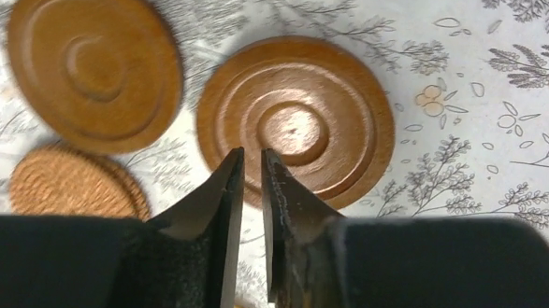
Question: Could you tell me how far to the left or right the wooden disc at <295, 96> is from the fingers? I need it in centimeters.
Answer: Right 2.2 centimetres.

Question: how far from the woven coaster at <56, 180> are the gripper tips right now
I need it in centimeters.
Answer: 16.8 centimetres.

Question: Give the along-axis distance from the fingertip plane to the wooden disc at <295, 96>. I need it in centimeters.
Answer: 4.7 centimetres.

